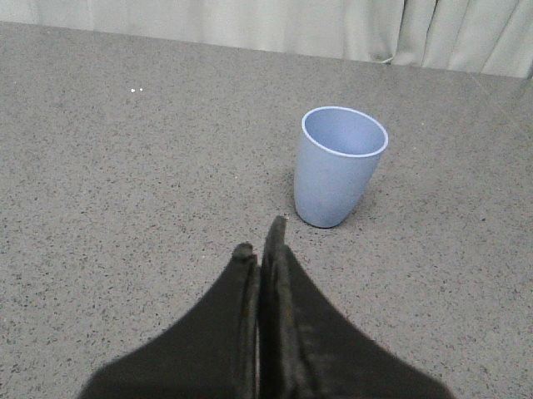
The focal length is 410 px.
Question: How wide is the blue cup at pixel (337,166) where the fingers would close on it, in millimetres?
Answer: 68mm

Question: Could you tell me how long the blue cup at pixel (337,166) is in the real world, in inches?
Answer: I'd say 4.7in.

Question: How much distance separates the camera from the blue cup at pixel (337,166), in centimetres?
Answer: About 34.6cm.

